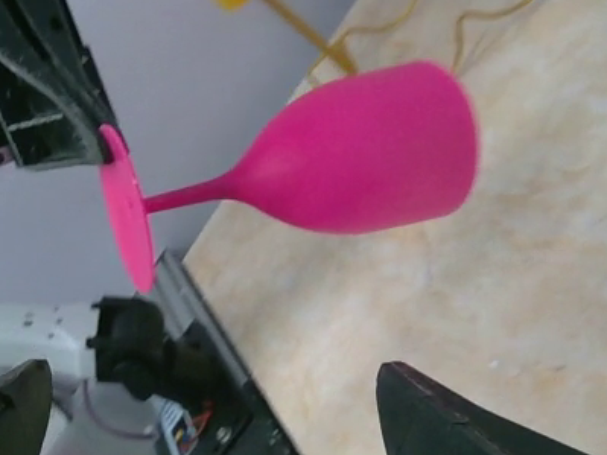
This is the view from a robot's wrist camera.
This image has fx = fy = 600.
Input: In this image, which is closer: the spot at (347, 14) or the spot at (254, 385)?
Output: spot at (254, 385)
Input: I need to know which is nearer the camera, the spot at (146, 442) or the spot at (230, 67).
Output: spot at (146, 442)
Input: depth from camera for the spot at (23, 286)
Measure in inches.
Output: 32.9
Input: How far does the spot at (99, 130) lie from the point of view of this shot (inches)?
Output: 10.2
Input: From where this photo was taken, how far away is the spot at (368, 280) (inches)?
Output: 21.7
